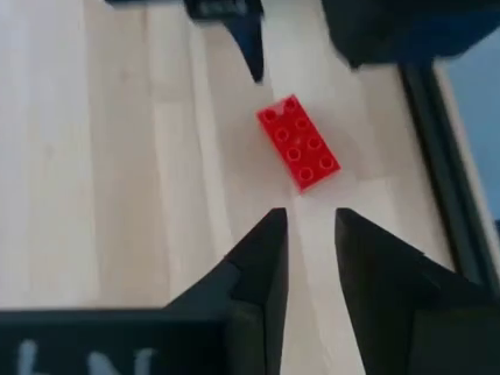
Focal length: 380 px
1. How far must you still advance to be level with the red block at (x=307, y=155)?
Looks like 0.162 m.
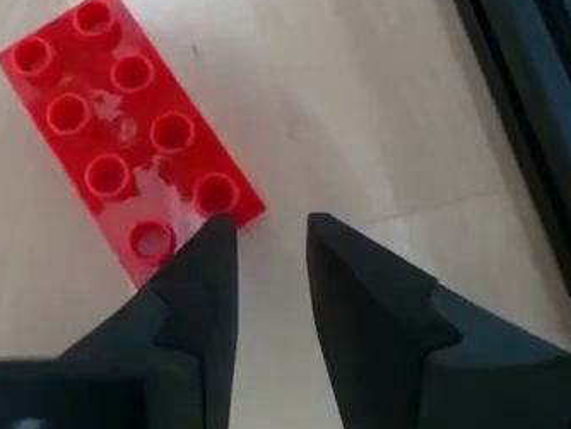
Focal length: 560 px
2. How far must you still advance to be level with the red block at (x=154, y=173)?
Looks like 0.020 m.
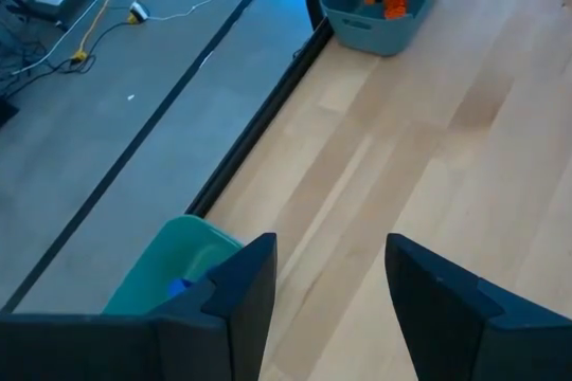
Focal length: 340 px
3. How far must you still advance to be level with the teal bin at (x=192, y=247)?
Looks like 0.311 m.
